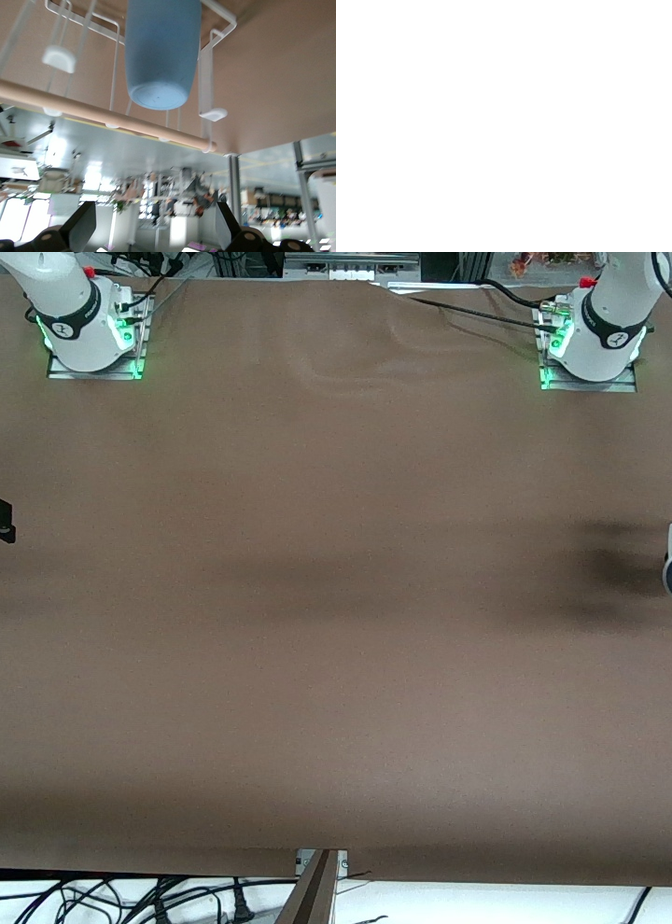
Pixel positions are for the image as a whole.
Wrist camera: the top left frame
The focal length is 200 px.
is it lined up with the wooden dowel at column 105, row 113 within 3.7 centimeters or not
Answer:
No.
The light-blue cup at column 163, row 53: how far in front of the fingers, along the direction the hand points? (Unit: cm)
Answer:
Roughly 2.5 centimeters.
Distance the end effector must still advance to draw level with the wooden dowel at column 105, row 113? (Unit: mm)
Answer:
Roughly 38 millimeters.
